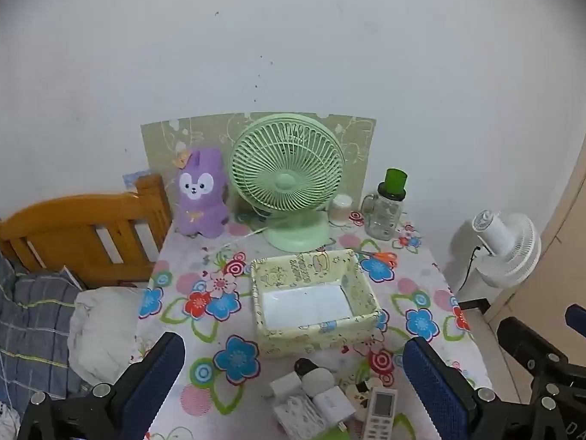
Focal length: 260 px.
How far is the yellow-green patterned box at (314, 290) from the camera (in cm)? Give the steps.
Physical span ~ 17.7 cm
Endpoints: (310, 252), (322, 349)
Span in the image = sqrt((322 - 310)**2 + (349 - 252)**2) = 98 px
Depth = focal length * physical span / span in the image = 260 * 17.7 / 98 = 47.0 cm
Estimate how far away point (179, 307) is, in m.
0.50
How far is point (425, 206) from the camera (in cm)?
78.9
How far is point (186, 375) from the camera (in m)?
0.40
